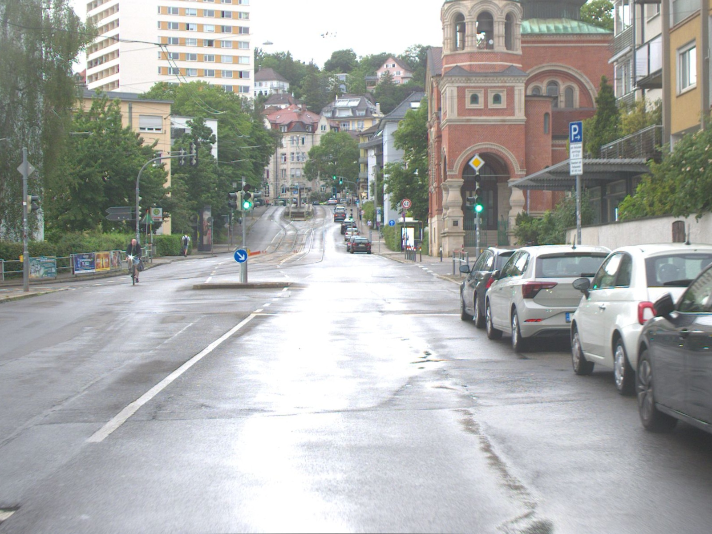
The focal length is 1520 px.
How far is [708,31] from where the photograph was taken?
43153 millimetres

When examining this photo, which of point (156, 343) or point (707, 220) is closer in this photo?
point (156, 343)

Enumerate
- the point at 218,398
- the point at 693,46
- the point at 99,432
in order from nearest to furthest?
the point at 99,432
the point at 218,398
the point at 693,46

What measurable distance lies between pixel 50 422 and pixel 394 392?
14.8ft

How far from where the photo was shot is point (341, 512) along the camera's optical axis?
30.8 feet

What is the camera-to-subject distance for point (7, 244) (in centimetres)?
6663

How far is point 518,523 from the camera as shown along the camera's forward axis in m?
9.09

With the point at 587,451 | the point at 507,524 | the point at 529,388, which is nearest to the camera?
the point at 507,524

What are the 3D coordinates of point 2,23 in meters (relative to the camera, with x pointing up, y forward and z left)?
(11.33, 71.24, 16.59)

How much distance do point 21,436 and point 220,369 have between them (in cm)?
648

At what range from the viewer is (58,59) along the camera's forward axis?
2724 inches

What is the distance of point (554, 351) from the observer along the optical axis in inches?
798

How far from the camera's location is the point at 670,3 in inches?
2013

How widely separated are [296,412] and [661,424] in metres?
3.79

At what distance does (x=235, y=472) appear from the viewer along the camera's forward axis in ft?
36.0

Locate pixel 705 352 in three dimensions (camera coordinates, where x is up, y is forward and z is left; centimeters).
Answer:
(-58, 1052, -241)

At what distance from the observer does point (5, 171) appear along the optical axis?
6747 cm

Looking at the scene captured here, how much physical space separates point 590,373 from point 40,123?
182 feet

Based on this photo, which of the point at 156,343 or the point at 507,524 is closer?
the point at 507,524

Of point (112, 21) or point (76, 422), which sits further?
point (112, 21)

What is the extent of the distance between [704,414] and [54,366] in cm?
1135

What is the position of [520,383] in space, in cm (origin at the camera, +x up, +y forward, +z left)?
(-132, 1741, -188)

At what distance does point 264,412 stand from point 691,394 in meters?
4.90
